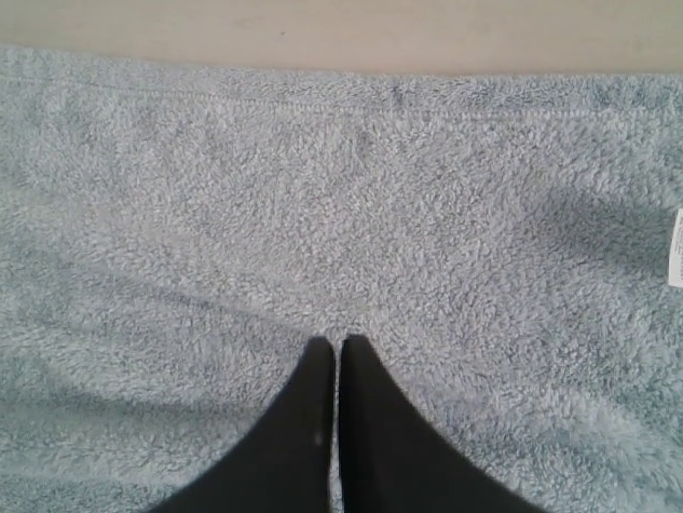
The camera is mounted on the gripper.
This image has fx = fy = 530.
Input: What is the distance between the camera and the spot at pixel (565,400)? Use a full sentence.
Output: From where the picture was taken, the spot at pixel (565,400) is about 22.6cm away.
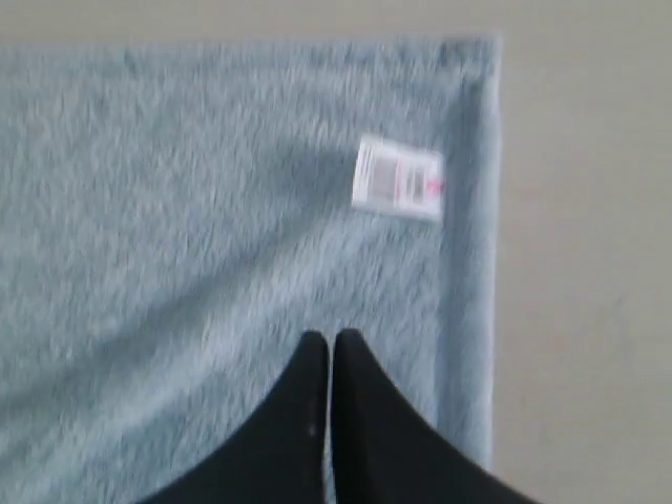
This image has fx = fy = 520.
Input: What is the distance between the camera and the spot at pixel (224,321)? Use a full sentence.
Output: From where the picture was taken, the spot at pixel (224,321) is about 23.1cm away.
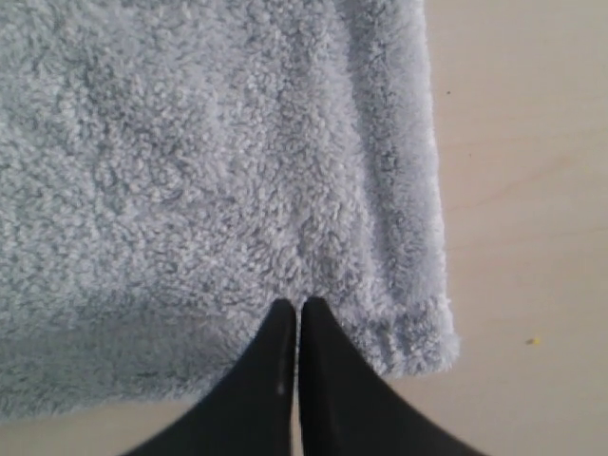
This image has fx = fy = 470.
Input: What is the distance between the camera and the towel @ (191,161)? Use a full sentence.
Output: From where the picture was taken, the towel @ (191,161) is about 15.2cm away.
